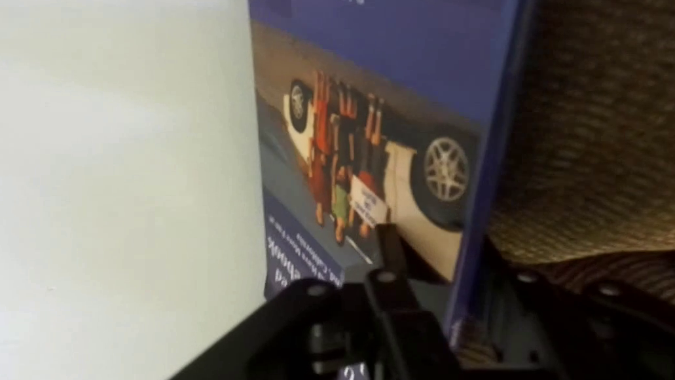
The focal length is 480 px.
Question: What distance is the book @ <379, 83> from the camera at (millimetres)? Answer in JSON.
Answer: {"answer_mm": 150}

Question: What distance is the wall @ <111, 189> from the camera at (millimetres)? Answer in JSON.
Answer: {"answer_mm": 282}

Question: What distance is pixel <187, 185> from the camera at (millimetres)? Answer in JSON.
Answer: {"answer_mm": 295}

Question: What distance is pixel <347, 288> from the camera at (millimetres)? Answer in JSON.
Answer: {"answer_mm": 129}

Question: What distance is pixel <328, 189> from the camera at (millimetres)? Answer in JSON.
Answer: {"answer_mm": 195}

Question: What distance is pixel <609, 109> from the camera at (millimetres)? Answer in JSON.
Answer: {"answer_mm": 132}

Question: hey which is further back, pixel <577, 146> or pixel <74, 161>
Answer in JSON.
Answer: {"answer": "pixel <74, 161>"}

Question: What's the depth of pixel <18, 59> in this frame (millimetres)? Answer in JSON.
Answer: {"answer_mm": 241}

